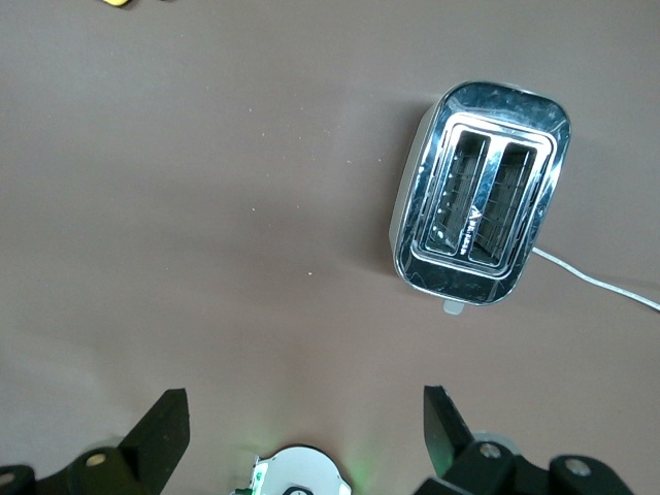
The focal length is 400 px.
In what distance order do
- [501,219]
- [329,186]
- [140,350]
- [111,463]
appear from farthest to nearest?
[140,350], [329,186], [501,219], [111,463]

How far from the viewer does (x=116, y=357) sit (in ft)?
2.425

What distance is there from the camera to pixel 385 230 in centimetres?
64.1

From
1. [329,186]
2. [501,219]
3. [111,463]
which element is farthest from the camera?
[329,186]

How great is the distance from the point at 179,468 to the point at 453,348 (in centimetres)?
58.2

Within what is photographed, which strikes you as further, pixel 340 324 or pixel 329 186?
pixel 340 324

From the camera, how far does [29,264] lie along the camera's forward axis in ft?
2.332

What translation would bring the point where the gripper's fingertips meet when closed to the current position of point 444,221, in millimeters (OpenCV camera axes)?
(151, -95, 334)

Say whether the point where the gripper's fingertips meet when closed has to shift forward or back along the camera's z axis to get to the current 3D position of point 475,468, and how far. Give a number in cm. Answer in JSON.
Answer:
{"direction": "back", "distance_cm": 6.7}

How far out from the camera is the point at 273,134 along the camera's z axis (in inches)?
24.55

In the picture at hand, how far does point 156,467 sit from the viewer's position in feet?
0.400

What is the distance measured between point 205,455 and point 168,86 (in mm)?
672

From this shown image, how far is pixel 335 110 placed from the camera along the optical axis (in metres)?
0.607

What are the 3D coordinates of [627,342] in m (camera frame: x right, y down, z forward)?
(0.479, 0.152, 0.642)

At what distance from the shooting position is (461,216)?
1.523 ft

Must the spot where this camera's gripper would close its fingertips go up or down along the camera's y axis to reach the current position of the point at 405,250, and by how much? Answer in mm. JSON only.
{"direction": "up", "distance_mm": 59}

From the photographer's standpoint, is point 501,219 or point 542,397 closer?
point 501,219

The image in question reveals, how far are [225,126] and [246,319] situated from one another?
0.324 meters

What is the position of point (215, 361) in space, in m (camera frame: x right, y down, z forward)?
(-0.213, 0.204, 0.722)

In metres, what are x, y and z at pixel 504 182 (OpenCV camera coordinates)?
(0.206, -0.080, 0.475)

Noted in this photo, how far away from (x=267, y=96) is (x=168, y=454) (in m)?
0.570

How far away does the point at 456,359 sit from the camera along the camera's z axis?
678 mm

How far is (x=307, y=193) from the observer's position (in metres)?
0.639

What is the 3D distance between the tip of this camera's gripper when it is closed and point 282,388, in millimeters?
595

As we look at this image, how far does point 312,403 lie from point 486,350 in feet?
1.046

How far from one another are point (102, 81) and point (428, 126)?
52.2 centimetres
